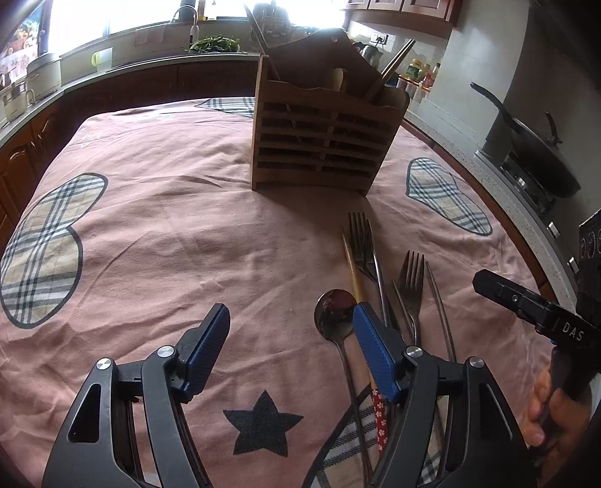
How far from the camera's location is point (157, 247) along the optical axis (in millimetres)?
166

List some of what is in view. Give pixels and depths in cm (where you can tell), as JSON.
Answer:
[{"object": "spoon", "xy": [335, 315], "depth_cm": 15.1}, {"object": "wooden slatted utensil holder", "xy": [323, 142], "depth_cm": 20.8}, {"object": "sink", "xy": [195, 29]}, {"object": "stove", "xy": [526, 184]}, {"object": "table", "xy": [157, 232], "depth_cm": 17.5}]

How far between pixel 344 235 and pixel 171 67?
48.17 inches

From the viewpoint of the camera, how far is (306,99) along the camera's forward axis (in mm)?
170

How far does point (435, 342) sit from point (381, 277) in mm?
78

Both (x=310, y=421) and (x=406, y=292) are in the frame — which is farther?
(x=406, y=292)

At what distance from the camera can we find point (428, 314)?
0.17 metres

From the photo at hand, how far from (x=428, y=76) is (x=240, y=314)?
1325 millimetres

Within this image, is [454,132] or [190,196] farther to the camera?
[454,132]

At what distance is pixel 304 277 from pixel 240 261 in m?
0.05

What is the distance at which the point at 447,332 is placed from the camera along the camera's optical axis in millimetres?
161

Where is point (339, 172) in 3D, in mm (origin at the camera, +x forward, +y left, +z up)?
(241, -54, 80)

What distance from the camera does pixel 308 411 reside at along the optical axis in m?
0.12

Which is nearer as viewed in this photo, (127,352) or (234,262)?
(127,352)

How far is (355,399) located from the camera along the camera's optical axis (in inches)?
4.83

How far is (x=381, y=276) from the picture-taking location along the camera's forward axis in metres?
0.19

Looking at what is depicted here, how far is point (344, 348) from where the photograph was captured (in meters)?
0.14

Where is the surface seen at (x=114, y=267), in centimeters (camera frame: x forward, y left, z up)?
(14.5, 13.9, -1.6)
